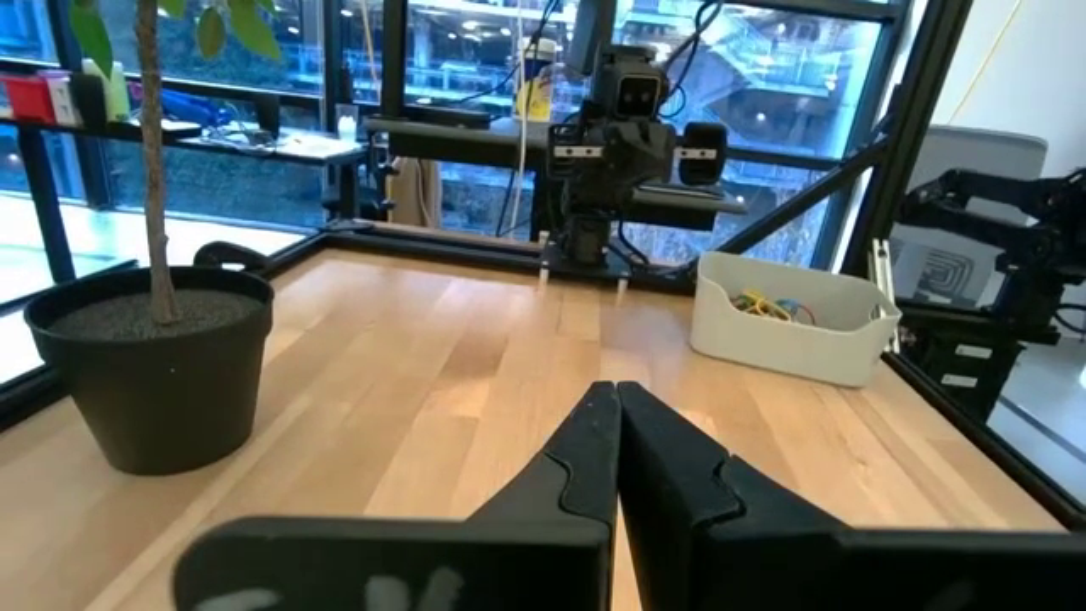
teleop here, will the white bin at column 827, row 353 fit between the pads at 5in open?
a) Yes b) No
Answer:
b
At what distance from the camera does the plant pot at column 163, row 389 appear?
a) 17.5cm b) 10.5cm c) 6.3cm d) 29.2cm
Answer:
d
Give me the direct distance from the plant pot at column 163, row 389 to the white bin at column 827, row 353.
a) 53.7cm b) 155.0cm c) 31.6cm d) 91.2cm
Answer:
a
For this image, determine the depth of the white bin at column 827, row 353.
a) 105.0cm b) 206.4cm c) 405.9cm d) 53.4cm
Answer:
d
